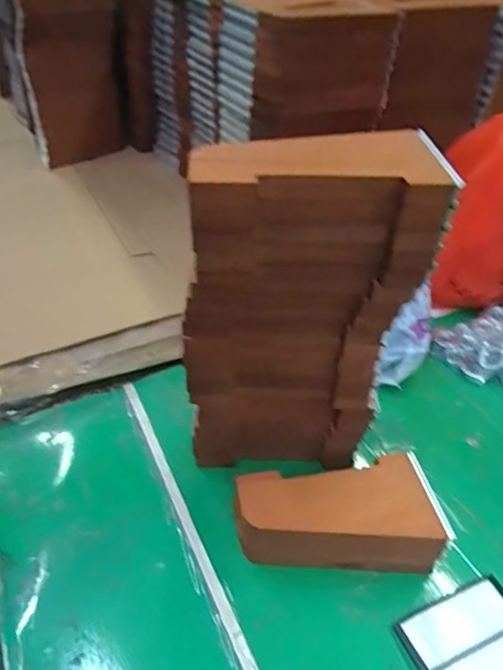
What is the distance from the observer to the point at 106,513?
0.451m

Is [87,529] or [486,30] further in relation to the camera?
[486,30]

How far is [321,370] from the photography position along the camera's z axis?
0.424 metres

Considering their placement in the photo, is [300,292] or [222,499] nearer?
[300,292]

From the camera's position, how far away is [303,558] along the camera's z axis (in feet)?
1.390

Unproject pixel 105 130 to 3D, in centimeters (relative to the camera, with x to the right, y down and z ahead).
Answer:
(-30.2, -42.2, 107.8)

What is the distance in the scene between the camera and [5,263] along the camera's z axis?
4.158 feet

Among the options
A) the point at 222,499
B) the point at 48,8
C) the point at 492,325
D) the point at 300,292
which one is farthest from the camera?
the point at 48,8

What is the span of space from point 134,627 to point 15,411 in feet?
0.830

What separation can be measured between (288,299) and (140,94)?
85.4cm

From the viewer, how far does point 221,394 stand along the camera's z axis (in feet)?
1.429

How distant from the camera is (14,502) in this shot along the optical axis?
0.474m

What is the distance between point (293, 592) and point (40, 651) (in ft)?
0.633

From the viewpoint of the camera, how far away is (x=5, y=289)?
4.404 feet

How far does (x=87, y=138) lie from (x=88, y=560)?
2.928ft

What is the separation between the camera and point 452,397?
575 mm

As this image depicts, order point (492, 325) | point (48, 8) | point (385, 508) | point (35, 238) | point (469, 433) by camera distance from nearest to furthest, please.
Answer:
1. point (385, 508)
2. point (469, 433)
3. point (492, 325)
4. point (48, 8)
5. point (35, 238)

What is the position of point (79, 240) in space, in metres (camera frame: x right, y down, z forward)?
(-0.432, -0.236, 1.310)

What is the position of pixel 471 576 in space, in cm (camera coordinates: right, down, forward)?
(18.0, 19.8, 42.7)

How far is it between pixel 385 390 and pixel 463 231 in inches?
8.27

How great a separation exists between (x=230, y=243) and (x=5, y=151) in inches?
35.64

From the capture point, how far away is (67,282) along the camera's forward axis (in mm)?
1390

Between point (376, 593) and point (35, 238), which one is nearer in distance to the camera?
point (376, 593)
